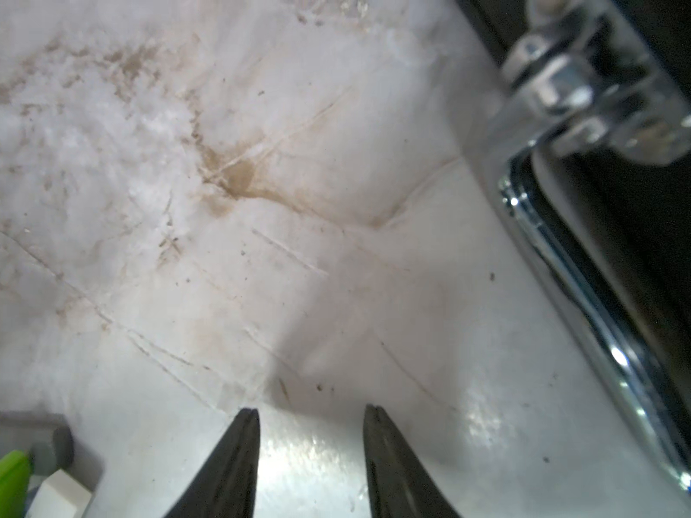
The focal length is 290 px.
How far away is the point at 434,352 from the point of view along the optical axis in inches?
3.71

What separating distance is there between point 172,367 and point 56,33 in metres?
0.14

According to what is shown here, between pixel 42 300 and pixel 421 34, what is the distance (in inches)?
6.94

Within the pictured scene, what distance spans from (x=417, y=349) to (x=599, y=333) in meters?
0.04

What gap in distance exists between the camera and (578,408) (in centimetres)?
9.0

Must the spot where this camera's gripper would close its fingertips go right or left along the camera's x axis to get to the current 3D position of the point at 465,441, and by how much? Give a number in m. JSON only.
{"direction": "right", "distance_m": 0.047}

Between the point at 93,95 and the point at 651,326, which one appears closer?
the point at 651,326

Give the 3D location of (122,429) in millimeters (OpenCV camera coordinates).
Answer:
(-93, 66, 111)

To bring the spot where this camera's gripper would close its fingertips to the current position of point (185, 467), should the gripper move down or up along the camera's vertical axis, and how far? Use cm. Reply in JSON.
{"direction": "down", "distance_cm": 2.6}

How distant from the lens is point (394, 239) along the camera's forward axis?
0.308 feet

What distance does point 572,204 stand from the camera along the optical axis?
0.08 meters

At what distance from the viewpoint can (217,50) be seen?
0.321 ft

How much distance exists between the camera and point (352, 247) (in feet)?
0.31

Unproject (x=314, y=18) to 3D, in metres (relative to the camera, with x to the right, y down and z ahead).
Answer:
(-0.010, -0.073, 0.093)

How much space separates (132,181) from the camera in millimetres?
104

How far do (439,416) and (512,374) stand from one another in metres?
0.03

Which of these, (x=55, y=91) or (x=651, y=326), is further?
(x=55, y=91)

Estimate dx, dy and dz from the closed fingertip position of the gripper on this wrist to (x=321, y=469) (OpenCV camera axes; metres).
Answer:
(0.002, 0.018, 0.006)

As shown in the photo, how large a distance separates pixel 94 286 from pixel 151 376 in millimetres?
42

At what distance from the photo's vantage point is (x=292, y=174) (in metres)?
0.10

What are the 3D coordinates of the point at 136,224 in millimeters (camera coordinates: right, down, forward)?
(-82, -13, 105)

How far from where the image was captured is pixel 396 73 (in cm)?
9.1

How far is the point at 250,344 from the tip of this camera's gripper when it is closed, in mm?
33

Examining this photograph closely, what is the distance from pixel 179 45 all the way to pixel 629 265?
0.494 ft
